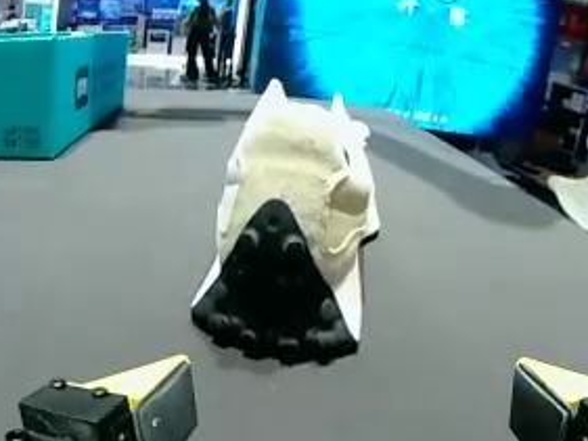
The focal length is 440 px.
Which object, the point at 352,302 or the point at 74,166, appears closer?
the point at 352,302

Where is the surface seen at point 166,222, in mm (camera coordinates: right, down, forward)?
(-106, 2, 355)

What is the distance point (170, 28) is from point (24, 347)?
6.193 meters

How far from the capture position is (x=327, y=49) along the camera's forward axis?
2394 mm

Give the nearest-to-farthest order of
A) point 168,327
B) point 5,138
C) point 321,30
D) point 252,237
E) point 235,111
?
point 252,237 < point 168,327 < point 5,138 < point 235,111 < point 321,30

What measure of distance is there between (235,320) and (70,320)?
0.100 metres

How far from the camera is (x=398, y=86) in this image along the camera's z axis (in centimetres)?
253.4

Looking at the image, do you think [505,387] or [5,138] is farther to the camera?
[5,138]

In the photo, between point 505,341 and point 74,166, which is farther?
point 74,166

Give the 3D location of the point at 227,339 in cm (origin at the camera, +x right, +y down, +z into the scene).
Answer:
(-3.6, 6.2, 22.4)

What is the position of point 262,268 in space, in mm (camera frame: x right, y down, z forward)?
(-14, 21, 197)

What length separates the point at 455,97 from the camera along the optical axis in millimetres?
2616

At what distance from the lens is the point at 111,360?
0.668ft

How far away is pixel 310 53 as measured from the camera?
2.396 m

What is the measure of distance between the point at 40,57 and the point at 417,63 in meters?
2.438

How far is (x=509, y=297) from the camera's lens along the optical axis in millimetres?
287

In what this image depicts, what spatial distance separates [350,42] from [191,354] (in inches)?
96.71

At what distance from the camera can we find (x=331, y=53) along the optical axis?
2.410 metres

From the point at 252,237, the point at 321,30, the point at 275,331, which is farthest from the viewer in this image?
the point at 321,30

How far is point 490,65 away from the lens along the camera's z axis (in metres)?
2.548

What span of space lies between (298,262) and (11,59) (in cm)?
44.1

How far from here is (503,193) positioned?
0.528m

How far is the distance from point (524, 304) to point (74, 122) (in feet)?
1.796
